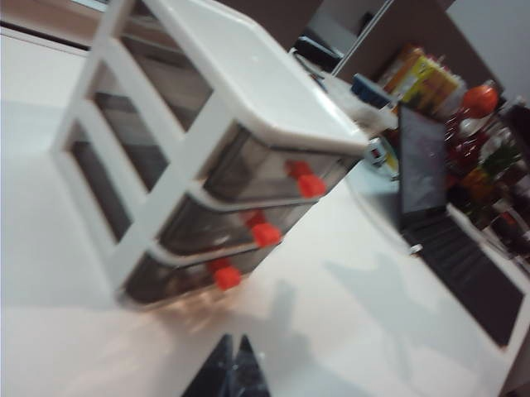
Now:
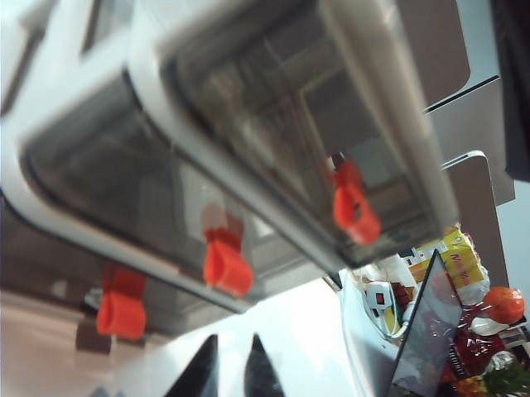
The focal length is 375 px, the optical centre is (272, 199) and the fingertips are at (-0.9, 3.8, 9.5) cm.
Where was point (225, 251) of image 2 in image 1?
[260, 226]
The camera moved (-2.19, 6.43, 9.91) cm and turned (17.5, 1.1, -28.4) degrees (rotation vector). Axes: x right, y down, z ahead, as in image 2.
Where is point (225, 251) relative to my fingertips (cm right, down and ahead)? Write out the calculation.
In image 1: (260, 226)
Lens distortion: small
With the camera's turn undone = (260, 226) rotated by (-17.5, -1.1, 28.4) degrees = (210, 331)
Parallax in y = 331 - 251 = 80 px
Pixels from centre = 331 - 199 = 132 px
Depth = (focal length × move down - pixels from centre × move ahead) / parallax = (375 × 6.43 - 132 × 9.91) / 80 = (2411.25 - 1308.12) / 80 = 1103.13 / 80 = 13.8 cm
Right of the camera = (x - centre x) × depth / focal length = (225 - 272) × 13.8 / 375 = -1.7 cm
Down from the camera = (y - centre y) × depth / focal length = (251 - 199) × 13.8 / 375 = 1.9 cm
From the fingertips = (right, down, depth) - fingertips = (-1.7, 1.9, 13.8) - (-0.9, 3.8, 9.5) = (-0.8, -1.9, 4.3) cm
Would the fingertips close on that exact spot? no
